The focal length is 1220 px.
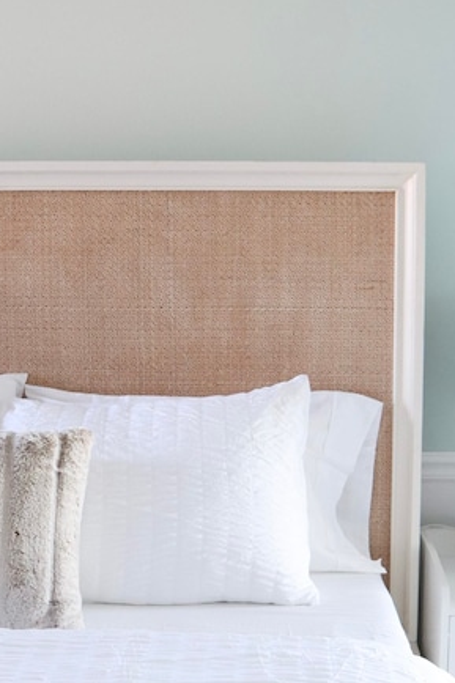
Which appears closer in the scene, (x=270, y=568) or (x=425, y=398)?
(x=270, y=568)

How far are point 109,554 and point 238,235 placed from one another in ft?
2.71

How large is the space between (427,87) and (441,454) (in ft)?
2.87

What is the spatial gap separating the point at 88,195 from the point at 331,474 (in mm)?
839

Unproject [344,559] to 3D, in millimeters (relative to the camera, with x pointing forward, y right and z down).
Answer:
(2688, 257, 481)

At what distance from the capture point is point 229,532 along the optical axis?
2385 millimetres

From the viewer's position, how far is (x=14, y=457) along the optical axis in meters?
2.24

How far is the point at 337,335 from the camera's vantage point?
281 cm

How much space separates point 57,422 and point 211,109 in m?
0.85

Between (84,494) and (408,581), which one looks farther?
(408,581)

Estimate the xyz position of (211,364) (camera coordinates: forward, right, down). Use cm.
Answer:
(282, -4, 5)

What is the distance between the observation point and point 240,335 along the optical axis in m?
2.81

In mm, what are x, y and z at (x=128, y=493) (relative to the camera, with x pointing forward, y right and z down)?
(2412, -195, 300)

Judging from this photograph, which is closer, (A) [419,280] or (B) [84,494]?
(B) [84,494]

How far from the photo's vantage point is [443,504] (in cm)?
298

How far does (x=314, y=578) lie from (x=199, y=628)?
0.48m

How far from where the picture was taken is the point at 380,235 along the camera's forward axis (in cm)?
280

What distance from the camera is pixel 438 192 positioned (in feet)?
9.55

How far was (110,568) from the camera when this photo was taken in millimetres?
2372

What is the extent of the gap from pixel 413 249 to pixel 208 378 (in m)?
0.55

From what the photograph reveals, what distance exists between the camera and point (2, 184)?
2.81m
